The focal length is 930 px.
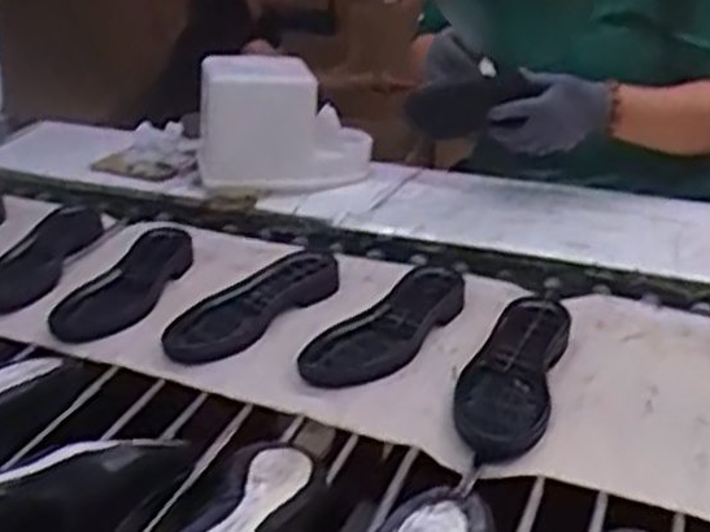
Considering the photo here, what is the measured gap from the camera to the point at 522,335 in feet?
3.325

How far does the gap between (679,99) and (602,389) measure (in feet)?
1.774

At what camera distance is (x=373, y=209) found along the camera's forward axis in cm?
134.9

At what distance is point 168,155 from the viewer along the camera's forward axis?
1506mm

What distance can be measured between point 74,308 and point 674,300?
0.721 metres

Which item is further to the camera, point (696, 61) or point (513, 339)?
point (696, 61)

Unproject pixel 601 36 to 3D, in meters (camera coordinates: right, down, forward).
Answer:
(0.355, -0.330, 1.353)

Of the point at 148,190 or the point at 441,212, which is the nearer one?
the point at 441,212

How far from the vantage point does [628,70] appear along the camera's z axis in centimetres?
138.5

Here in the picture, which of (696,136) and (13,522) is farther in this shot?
(696,136)

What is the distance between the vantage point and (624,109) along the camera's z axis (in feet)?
4.222

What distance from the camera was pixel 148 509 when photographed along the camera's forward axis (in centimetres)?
79.5

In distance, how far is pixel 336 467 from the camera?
87.1 cm

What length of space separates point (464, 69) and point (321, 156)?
28.9cm

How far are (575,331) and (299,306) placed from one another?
320 mm

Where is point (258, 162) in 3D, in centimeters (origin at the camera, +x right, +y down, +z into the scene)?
(-15.1, -16.2, 145.4)

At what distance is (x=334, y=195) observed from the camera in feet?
4.651

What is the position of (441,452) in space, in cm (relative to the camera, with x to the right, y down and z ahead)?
(8.0, 17.2, 86.3)

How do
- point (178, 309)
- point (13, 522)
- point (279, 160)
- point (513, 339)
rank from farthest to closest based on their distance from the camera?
point (279, 160), point (178, 309), point (513, 339), point (13, 522)

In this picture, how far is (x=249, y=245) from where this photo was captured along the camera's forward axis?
1257 millimetres

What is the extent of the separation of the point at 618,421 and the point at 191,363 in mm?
450

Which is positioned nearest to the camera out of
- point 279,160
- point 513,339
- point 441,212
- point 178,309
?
point 513,339

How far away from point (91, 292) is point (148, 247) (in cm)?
12.9
